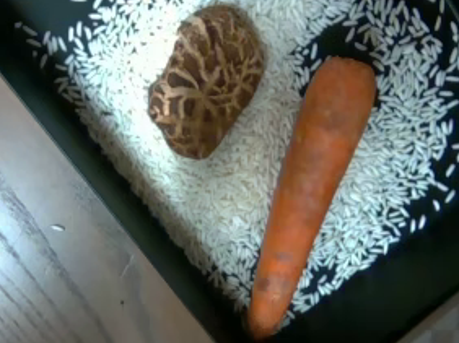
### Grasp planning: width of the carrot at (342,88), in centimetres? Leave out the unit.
2.4

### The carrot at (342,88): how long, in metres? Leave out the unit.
0.136

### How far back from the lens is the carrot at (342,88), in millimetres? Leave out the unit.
220

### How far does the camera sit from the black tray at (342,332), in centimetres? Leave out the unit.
26.2

